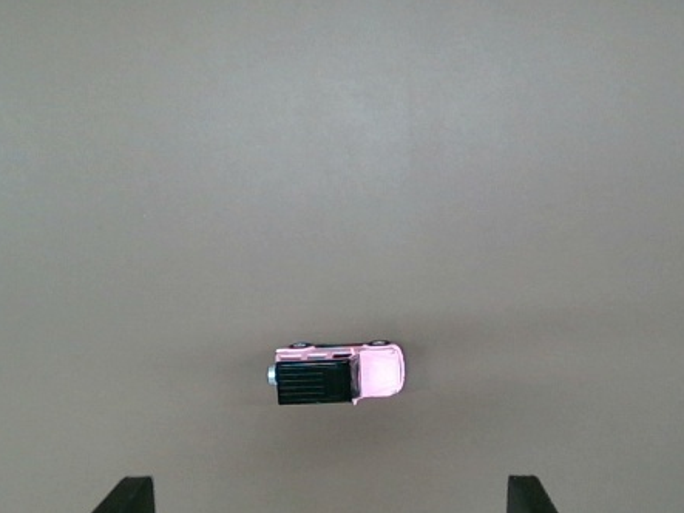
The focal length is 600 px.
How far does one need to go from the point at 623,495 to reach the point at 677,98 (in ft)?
1.329

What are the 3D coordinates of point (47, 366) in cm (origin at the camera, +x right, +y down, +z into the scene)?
(-30.4, 11.4, 62.8)

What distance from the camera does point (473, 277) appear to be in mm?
592

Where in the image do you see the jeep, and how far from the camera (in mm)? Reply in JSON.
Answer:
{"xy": [334, 374], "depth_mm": 559}

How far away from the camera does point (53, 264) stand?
617 mm

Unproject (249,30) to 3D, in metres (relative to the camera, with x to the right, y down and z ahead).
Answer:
(-0.088, -0.217, 0.581)

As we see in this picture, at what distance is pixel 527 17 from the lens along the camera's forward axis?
56.3 cm

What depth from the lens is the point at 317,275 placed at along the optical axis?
1.976 feet

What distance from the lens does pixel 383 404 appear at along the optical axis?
612 mm

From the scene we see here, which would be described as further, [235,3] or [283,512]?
[283,512]

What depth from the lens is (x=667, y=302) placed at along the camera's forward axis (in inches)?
22.87

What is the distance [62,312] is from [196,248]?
15.5 cm

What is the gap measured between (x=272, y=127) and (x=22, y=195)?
261 millimetres

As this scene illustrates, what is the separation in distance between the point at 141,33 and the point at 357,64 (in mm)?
211

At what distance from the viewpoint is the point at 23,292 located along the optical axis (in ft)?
2.040

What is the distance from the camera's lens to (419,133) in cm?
58.1

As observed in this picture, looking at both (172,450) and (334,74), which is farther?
(172,450)
